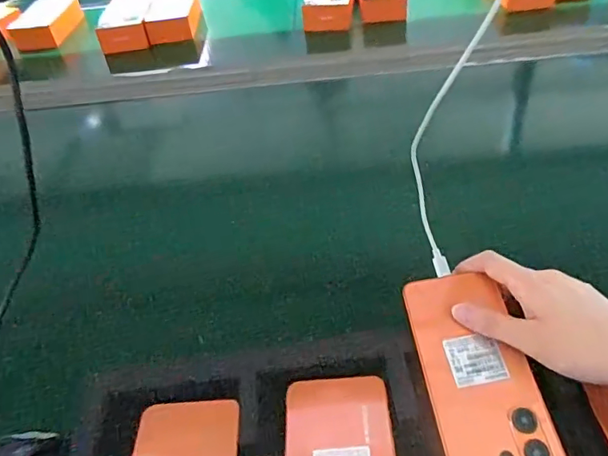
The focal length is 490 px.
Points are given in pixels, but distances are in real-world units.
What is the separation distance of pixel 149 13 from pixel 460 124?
1020 millimetres

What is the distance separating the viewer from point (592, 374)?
0.336 meters

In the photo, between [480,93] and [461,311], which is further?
[480,93]

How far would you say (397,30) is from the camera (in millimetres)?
1000

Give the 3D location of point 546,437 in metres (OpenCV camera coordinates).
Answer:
(0.164, 0.139, 0.347)

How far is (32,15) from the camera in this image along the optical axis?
1.049 m

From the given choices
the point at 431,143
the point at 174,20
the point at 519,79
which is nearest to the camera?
the point at 174,20

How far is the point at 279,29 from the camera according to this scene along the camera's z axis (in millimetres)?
1483

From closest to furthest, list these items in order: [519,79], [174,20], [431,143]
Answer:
[174,20] < [519,79] < [431,143]

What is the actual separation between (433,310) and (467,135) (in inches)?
50.93

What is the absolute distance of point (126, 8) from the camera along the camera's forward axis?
3.385ft

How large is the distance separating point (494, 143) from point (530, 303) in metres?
1.290

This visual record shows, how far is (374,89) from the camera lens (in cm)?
128.7

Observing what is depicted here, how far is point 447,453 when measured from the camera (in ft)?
1.162

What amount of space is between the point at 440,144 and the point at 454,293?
1299 mm

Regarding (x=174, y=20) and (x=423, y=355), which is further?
(x=174, y=20)

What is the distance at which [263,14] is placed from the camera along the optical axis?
59.69 inches

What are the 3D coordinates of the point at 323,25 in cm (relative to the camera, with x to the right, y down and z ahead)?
(4.2, -43.3, 98.9)

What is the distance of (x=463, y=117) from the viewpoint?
1.548 metres

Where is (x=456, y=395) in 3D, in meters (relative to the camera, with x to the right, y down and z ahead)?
(0.112, 0.119, 0.372)

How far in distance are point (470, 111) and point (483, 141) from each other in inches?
4.17

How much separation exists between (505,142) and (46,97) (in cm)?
127.9
